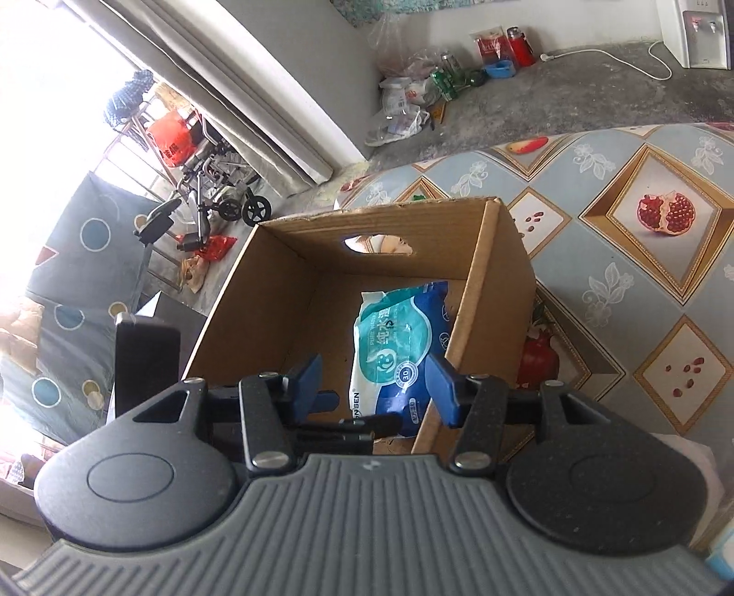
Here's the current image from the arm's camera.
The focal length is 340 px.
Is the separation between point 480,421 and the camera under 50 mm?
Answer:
No.
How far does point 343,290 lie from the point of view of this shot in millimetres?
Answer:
About 424 mm from the camera.
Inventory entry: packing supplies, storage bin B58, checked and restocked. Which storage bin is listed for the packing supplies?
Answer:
Bin B58
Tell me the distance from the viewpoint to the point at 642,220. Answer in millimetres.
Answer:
252 mm.
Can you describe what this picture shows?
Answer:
A gripper is positioned over an open cardboard box with a blue and white packet inside, on a table with a patterned cloth, in a room with a curtain and assorted items on the floor.
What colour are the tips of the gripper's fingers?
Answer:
The gripper's fingertips are blue.
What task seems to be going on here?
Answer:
Handling a packet in a box
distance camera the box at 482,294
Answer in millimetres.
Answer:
Somewhere near 194 mm.
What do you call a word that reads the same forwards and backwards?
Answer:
A palindrome
